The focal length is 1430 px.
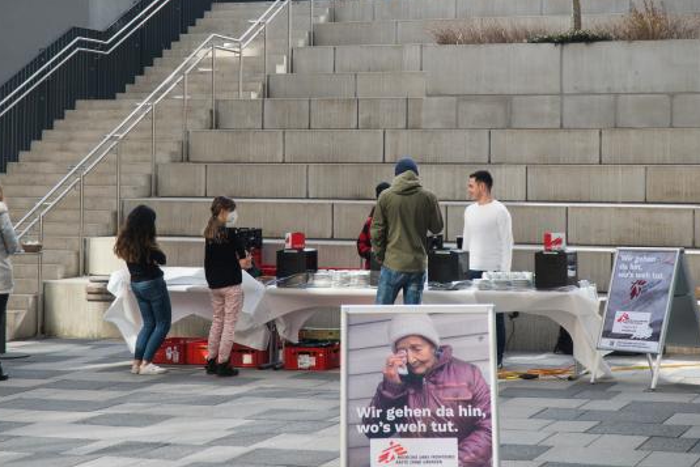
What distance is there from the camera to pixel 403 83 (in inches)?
822

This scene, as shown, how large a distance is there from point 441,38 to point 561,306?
387 inches

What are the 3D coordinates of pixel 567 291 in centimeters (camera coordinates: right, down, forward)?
(196, 52, 1303)

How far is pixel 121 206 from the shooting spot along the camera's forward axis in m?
18.8

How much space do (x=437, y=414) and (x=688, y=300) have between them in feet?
22.5

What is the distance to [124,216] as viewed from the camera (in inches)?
737

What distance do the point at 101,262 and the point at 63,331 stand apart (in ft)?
4.02

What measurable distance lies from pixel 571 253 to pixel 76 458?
5.54 m

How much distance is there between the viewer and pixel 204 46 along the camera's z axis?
21405 mm

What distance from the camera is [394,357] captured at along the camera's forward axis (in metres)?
6.83

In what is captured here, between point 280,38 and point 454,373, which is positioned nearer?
point 454,373

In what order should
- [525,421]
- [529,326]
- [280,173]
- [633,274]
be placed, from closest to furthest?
[525,421], [633,274], [529,326], [280,173]

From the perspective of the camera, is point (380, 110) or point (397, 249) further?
point (380, 110)

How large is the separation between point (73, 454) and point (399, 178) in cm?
447

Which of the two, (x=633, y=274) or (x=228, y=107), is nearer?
(x=633, y=274)

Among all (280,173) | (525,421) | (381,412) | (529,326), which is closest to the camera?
(381,412)

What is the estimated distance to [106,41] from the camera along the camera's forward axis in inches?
906

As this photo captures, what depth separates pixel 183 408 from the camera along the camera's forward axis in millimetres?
11815

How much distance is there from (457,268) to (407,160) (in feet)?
3.94

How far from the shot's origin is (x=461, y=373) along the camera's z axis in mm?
6823

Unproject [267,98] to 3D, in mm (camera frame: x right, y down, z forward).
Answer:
(-1212, -1983, 20916)

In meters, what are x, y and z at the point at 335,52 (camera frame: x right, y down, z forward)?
(-0.23, -2.85, 22.47)

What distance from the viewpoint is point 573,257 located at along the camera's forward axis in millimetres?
13327
